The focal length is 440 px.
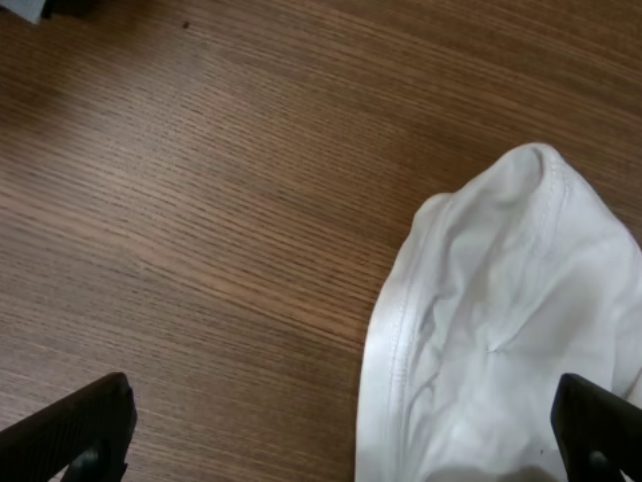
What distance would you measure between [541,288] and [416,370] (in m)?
0.066

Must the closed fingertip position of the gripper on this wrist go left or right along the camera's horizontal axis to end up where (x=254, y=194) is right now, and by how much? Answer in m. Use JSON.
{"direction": "left", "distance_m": 0.033}

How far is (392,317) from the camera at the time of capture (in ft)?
0.630

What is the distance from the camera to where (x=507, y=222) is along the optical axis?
18.5 cm

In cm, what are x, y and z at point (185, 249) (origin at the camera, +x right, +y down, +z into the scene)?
(-5.8, 0.4, 19.2)

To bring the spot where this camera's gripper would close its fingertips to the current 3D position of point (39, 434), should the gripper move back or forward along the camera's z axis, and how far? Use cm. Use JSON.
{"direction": "back", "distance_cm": 2.5}

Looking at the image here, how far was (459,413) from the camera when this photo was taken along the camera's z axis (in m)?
0.193

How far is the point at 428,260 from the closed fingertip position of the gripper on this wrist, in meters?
0.105

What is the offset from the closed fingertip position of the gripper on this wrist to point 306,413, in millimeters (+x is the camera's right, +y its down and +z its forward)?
(-11, 43, 99)

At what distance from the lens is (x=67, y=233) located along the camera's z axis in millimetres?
190

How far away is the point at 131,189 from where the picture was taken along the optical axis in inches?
7.51

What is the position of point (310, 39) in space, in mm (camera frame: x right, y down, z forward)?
(-4, -89, 192)

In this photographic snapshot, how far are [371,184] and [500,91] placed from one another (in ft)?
0.243

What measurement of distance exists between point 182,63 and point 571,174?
0.175 m

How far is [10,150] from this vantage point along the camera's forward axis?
0.620ft

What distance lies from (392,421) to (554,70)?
178mm

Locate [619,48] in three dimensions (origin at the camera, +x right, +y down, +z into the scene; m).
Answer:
(0.141, -0.091, 0.195)

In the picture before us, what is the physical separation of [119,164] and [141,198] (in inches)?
0.68

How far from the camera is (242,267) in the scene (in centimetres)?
19.2

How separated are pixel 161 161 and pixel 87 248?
4.8 centimetres

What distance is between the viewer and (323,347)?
194mm

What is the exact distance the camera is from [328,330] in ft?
0.635
